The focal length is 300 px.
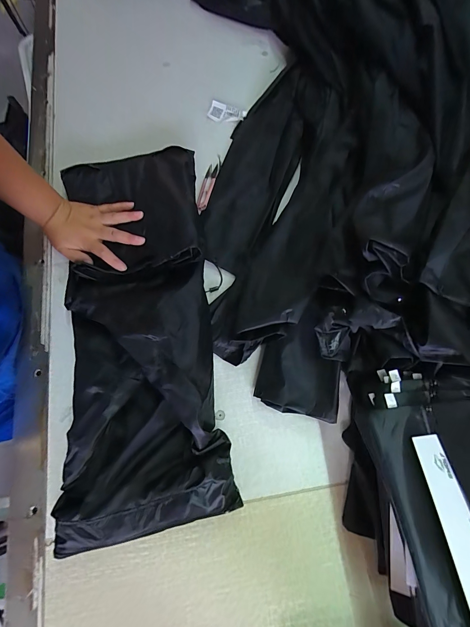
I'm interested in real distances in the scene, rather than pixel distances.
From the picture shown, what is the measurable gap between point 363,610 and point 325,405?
24.8 centimetres

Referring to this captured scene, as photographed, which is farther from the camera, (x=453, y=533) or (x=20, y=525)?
(x=20, y=525)

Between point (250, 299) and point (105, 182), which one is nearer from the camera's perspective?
point (250, 299)

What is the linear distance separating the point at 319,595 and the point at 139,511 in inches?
9.76

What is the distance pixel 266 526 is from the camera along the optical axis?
1.296 feet

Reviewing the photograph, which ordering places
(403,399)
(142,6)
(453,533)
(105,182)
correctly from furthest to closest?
(142,6)
(105,182)
(403,399)
(453,533)

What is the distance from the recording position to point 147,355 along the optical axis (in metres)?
0.392

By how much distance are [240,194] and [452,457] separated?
486 millimetres

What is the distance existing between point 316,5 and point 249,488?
785 millimetres

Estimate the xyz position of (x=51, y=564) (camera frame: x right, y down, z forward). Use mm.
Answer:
(-235, 321, 383)

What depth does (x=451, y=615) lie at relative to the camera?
0.270 metres

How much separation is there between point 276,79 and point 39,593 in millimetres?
953

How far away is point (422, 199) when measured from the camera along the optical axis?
0.426 m

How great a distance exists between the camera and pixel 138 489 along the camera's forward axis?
36.0 centimetres

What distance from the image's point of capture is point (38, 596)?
1.226 feet

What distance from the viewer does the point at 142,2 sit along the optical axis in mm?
705

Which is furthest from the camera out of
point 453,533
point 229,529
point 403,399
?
point 229,529

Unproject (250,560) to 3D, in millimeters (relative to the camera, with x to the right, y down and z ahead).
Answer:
(20, 315, 382)

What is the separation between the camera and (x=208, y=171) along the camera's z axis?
56.0 centimetres

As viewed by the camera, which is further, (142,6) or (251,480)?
(142,6)

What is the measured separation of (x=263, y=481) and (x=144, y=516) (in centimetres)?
15.7

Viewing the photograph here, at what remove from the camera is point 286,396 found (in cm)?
40.2

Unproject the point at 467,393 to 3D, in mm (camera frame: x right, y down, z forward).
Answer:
(287, 99, 370)
